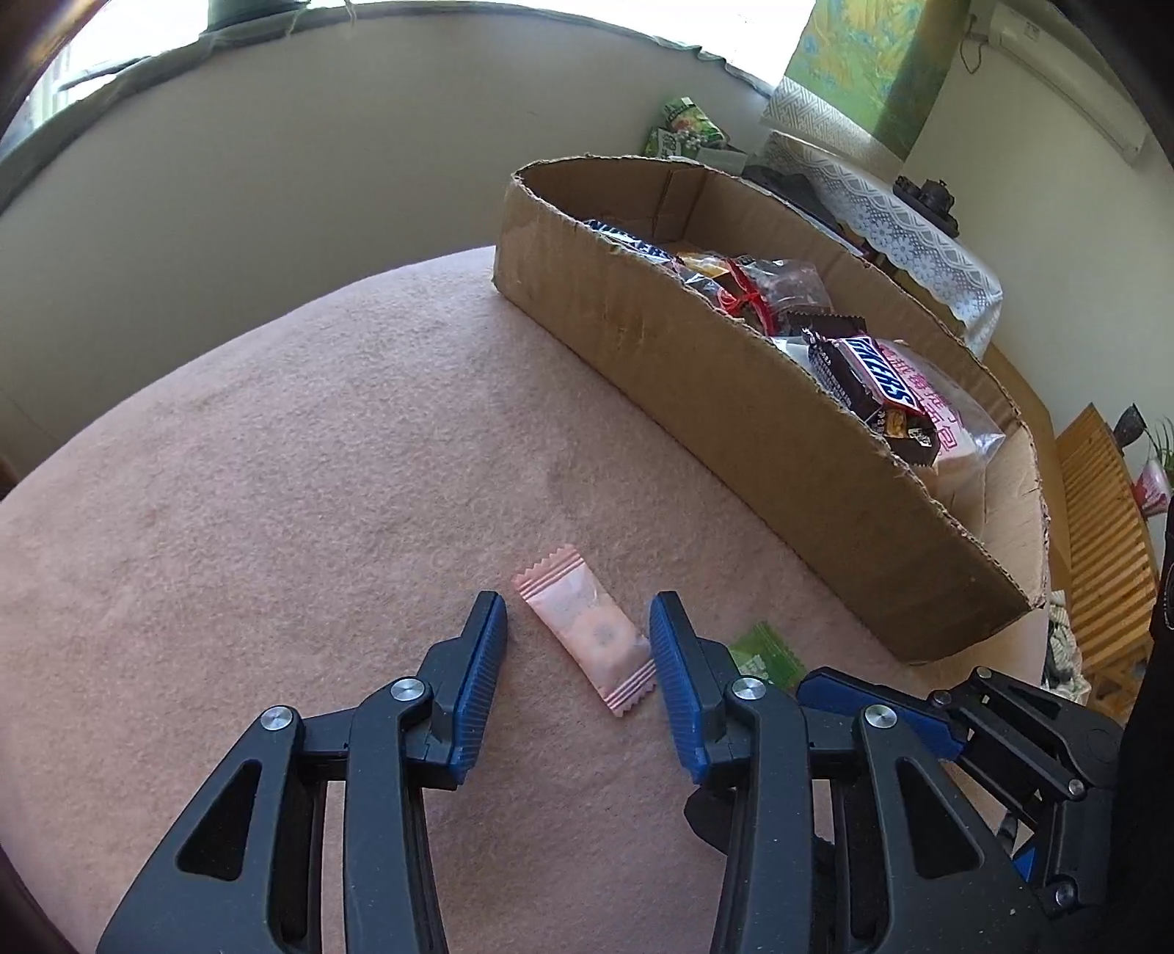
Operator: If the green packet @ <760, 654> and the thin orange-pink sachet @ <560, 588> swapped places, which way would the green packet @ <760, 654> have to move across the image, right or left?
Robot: left
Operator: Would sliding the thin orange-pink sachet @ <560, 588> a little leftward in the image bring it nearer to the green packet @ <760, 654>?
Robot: no
